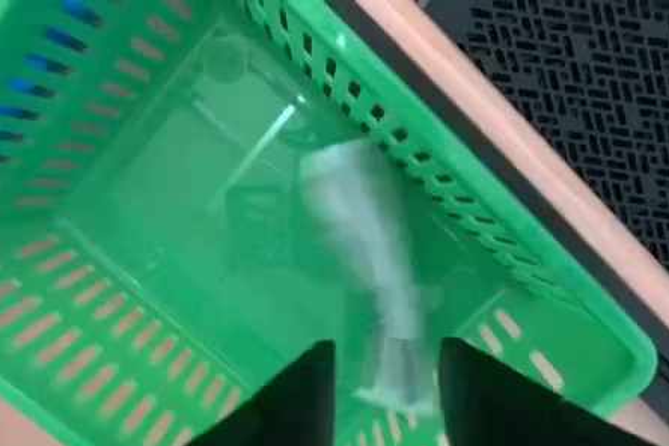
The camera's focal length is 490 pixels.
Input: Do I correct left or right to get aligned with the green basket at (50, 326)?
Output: The answer is left.
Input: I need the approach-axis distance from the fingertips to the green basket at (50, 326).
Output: 0.02 m in the pointing direction.
